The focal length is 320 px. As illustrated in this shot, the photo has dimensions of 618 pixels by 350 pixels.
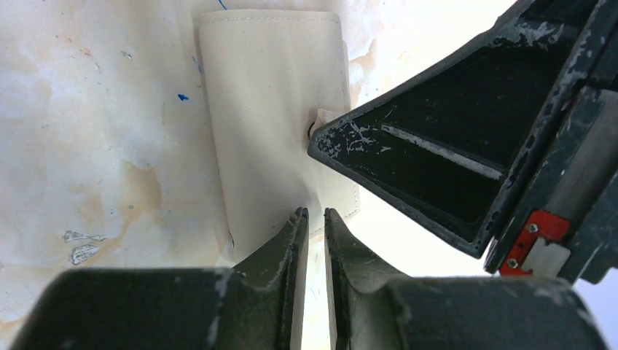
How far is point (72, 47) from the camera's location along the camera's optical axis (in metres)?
0.10

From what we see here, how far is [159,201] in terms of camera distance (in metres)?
0.12

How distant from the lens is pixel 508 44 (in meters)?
0.09

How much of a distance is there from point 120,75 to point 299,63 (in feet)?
0.22

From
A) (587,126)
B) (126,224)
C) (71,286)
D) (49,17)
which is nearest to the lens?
(71,286)

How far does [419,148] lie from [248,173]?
0.07 meters

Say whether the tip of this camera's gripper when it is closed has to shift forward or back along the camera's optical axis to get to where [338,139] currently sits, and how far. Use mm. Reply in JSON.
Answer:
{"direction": "back", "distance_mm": 22}

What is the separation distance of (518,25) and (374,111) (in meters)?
0.05

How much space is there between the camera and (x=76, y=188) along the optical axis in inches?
3.96

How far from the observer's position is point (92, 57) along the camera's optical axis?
0.322 feet

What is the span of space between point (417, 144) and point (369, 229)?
117 mm

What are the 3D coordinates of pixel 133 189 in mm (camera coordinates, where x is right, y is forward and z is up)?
(-65, 112, -5)

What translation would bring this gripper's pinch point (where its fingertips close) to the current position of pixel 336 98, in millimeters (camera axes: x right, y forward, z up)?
(11, 2, 56)

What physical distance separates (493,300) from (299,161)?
4.53 inches

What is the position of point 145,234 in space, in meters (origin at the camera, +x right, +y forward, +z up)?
(-0.063, 0.117, -0.022)

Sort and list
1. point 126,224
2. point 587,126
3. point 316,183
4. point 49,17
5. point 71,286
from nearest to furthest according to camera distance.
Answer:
1. point 71,286
2. point 587,126
3. point 49,17
4. point 126,224
5. point 316,183

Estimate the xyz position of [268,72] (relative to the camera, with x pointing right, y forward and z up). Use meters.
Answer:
(-0.018, 0.126, 0.041)

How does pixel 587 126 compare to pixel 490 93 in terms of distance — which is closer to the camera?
pixel 587 126

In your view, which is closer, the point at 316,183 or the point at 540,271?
the point at 540,271

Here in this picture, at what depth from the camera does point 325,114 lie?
0.14 m

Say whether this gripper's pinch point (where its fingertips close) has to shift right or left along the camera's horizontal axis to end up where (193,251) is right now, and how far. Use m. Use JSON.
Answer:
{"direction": "left", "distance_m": 0.050}

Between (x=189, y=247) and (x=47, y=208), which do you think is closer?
(x=47, y=208)

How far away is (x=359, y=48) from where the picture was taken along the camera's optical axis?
0.587ft

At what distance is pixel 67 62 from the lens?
0.310 ft

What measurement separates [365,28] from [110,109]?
13.8cm

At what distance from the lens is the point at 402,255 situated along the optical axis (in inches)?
9.71

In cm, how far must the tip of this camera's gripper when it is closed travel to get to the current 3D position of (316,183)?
1.6
